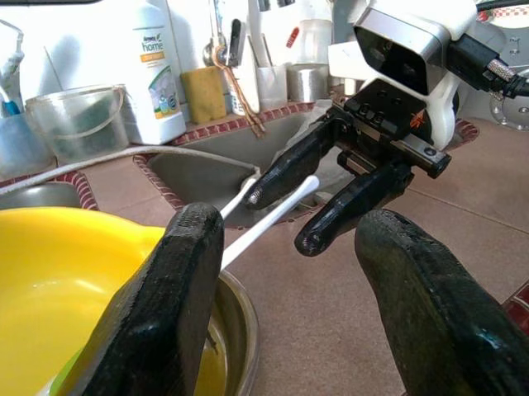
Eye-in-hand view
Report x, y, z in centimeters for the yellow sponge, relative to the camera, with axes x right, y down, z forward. -11.2, -19.2, 58.4
